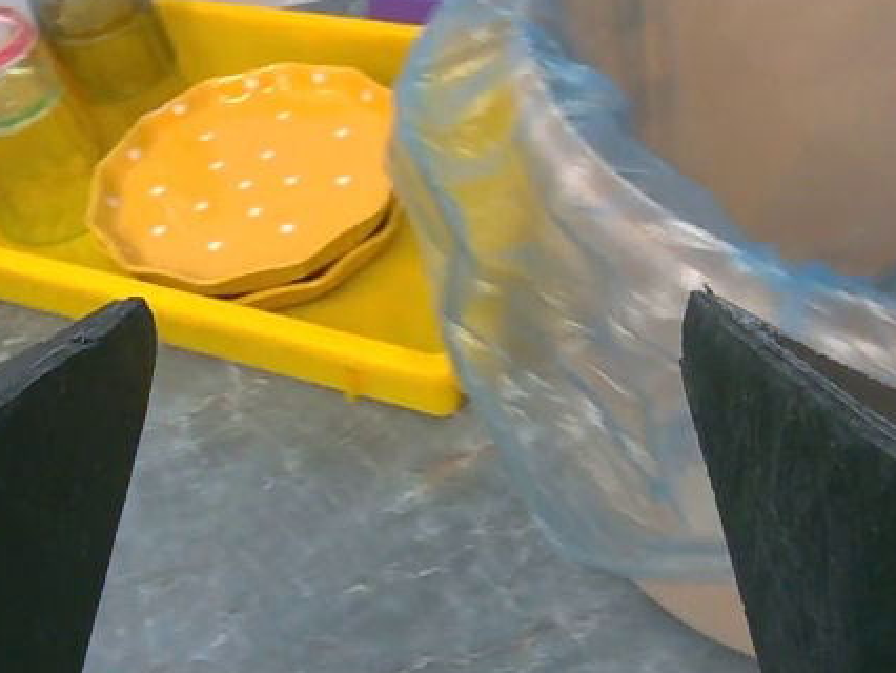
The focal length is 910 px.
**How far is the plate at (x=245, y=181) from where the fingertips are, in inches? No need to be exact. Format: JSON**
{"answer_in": 16}

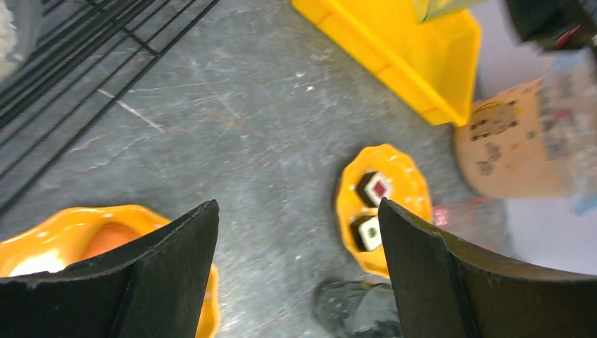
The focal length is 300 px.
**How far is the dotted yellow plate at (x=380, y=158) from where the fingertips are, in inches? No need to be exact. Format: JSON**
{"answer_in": 14}

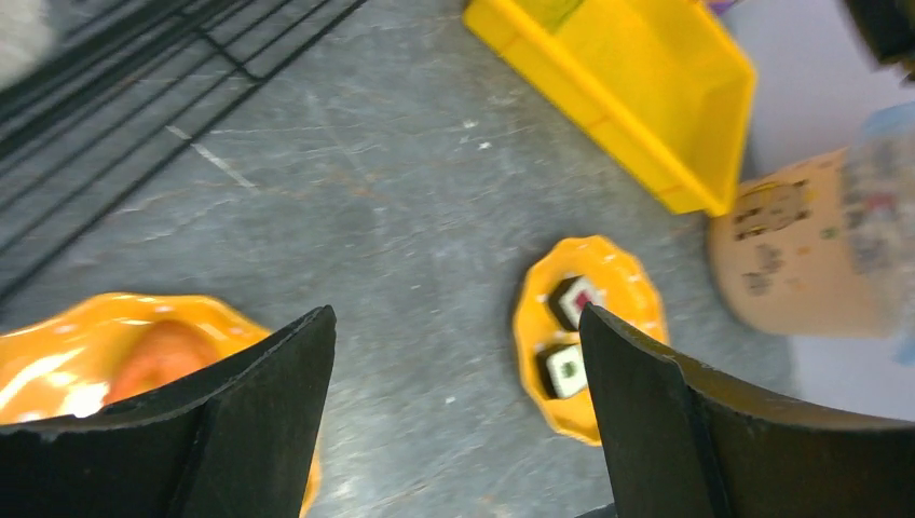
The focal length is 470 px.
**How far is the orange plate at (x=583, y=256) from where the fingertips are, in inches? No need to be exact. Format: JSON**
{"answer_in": 13}

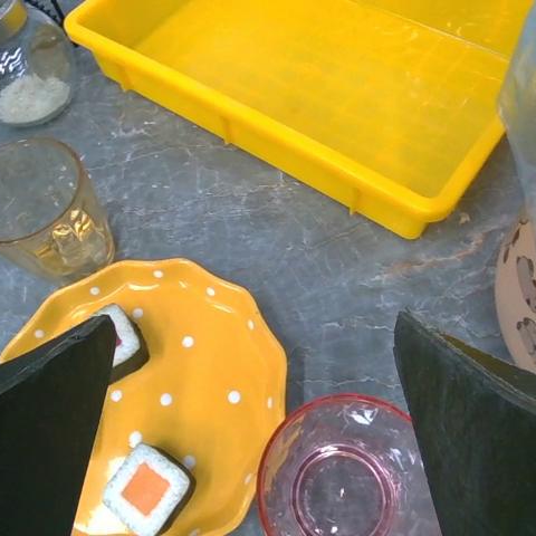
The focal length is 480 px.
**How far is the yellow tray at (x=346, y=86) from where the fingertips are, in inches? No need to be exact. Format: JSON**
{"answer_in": 14}

